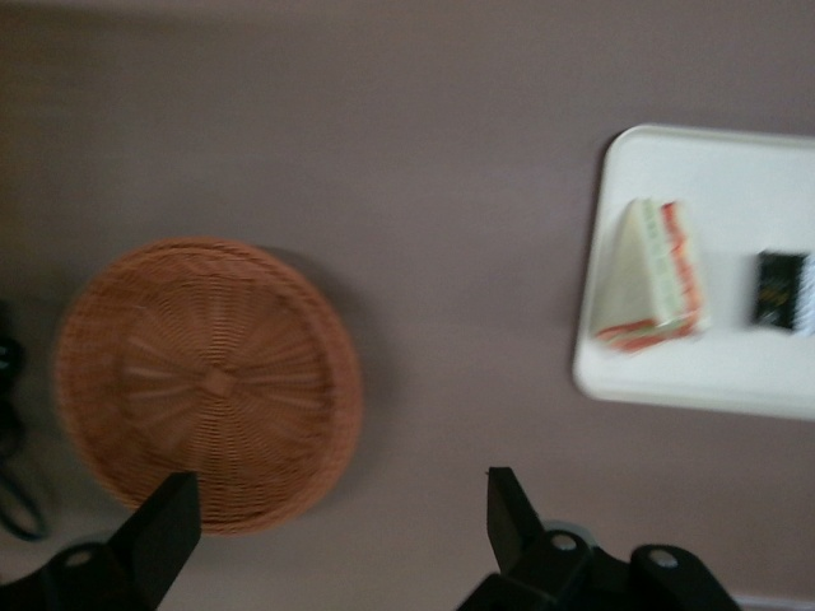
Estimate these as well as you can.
Input: How big is the gap between the gripper tips and the basket seen at (208, 363)?
Output: 38.5 centimetres.
